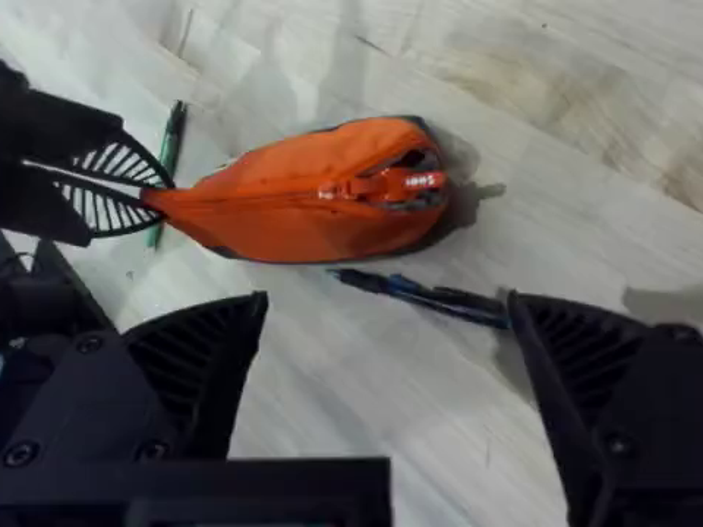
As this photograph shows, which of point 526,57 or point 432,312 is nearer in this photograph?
point 526,57

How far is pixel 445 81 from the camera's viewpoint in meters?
0.336

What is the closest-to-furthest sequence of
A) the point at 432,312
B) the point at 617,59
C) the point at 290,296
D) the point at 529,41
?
the point at 617,59
the point at 529,41
the point at 432,312
the point at 290,296

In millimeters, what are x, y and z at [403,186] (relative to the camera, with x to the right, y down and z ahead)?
(28, -41, 281)

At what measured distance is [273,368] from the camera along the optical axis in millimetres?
444

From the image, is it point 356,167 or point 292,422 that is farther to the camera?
point 292,422

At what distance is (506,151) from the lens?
0.312 m

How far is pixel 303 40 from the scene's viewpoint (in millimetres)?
414

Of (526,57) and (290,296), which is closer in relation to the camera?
(526,57)

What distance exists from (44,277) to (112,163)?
0.340m

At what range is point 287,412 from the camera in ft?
1.424

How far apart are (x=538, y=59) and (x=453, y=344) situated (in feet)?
0.584

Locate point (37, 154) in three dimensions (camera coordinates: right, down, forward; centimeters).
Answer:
(-19.3, -6.8, 34.3)

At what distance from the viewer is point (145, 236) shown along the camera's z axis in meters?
0.559

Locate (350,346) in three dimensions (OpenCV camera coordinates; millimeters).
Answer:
(0, 60, 391)

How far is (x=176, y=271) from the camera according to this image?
527mm

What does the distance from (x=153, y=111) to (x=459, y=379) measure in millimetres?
407

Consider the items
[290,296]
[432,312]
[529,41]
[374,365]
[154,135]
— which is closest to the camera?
[529,41]

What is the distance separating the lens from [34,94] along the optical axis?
33.2cm

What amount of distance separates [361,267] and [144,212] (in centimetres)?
15.7

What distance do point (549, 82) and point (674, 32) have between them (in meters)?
0.064

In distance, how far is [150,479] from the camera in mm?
103

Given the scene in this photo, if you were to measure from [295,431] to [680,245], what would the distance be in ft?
1.001
